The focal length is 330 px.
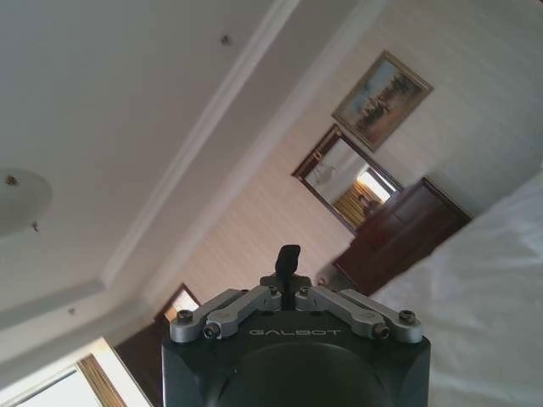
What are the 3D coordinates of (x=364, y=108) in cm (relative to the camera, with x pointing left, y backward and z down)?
(-99.0, -338.9, -99.6)

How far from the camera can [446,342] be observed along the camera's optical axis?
0.668 meters

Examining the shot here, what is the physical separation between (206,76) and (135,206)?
4.846ft

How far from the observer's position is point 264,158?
3986mm

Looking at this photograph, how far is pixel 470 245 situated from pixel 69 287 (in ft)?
12.428

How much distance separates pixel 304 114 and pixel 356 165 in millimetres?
826

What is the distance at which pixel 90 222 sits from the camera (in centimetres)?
295.4

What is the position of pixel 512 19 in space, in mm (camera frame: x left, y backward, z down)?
(-2054, -2765, -1562)

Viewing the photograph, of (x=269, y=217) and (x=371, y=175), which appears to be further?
(x=269, y=217)

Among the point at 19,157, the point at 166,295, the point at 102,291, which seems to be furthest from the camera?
the point at 166,295

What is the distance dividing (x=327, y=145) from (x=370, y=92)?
0.673 m

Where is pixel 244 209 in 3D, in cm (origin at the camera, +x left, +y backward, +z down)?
(28.7, -418.2, 3.7)

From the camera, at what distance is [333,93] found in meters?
3.519

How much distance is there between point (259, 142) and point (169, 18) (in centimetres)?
196.0

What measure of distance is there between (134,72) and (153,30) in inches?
11.46

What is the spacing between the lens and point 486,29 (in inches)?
112.25

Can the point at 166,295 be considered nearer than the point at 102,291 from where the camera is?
No

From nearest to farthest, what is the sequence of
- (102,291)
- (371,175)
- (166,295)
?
(371,175), (102,291), (166,295)

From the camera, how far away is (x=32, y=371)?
3.694m

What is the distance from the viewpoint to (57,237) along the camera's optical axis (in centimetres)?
277.8

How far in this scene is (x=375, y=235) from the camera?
3040 millimetres

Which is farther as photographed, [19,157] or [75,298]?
[75,298]

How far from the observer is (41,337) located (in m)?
3.722
